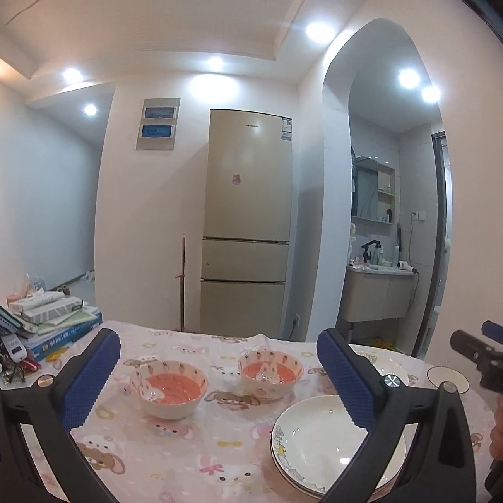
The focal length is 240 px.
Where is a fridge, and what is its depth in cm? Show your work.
Position in the image: (245, 242)
Edges: (204, 221), (290, 226)
Span in the image = sqrt((290 - 204)^2 + (226 - 221)^2) = 86 px
Physical span ≈ 51.4 cm
Distance = focal length * physical span / span in the image = 240 * 51.4 / 86 = 143.4 cm
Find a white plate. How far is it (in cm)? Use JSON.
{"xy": [316, 439], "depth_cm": 25.8}
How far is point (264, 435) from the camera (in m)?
0.284
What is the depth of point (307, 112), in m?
1.589
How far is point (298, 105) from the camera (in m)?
1.739
